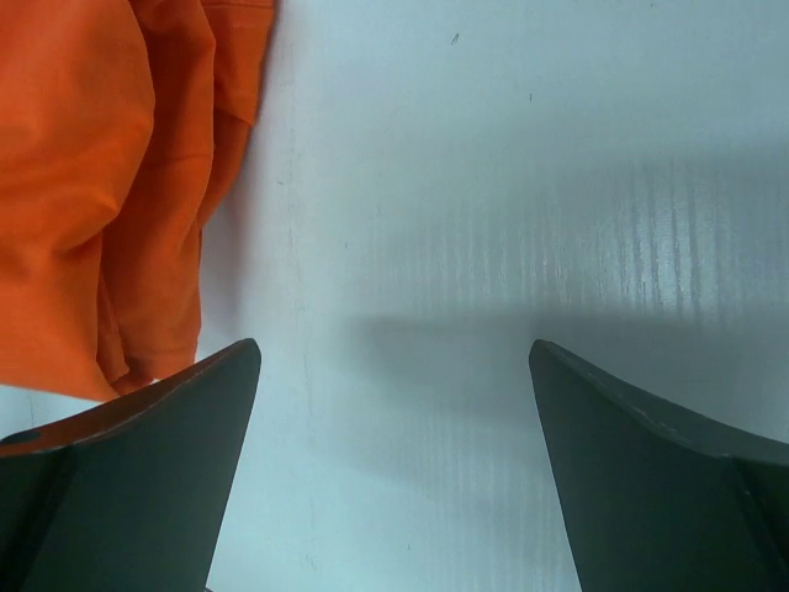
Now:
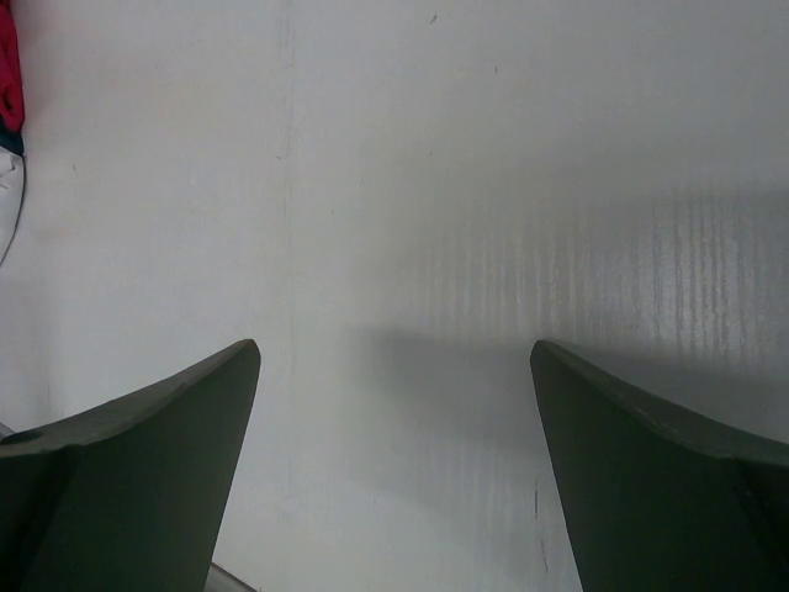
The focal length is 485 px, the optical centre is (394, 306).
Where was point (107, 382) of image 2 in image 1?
hidden
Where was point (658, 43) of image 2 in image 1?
[710, 74]
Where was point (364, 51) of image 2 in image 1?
[369, 69]
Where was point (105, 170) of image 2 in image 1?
hidden
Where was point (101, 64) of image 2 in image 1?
hidden
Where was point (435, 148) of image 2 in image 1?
[457, 179]
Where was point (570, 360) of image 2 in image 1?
on the gripper
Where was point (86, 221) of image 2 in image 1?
hidden
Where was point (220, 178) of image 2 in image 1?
hidden
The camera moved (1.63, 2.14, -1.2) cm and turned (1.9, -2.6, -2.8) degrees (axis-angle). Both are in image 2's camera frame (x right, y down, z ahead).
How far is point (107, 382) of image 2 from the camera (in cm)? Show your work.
Same point in image 1: hidden, so can't triangulate
Estimated depth ≈ 38.5 cm
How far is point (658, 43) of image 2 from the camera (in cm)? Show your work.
Same point in image 1: (710, 74)
Lens distortion: small
Without the rotation = (710, 74) rotated by (-1.9, 2.6, 2.8) degrees = (748, 103)
Parallax in x = 748 − 658 = 90 px
Pixels from centre = 748 − 394 = 354 px
Depth = (focal length × move right − pixels from centre × move ahead) / parallax = (485 × 1.63 − 354 × (-1.2)) / 90 = (790.55 − (-424.8)) / 90 = 1215.35 / 90 = 13.5 cm
